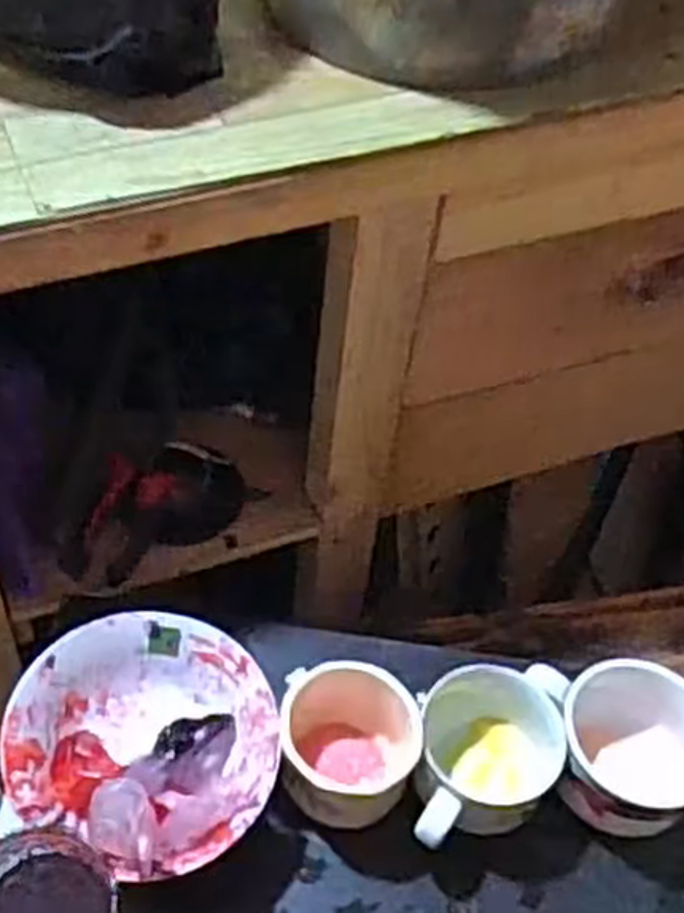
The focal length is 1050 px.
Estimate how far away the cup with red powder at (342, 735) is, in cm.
61.4
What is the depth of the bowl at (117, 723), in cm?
62.3
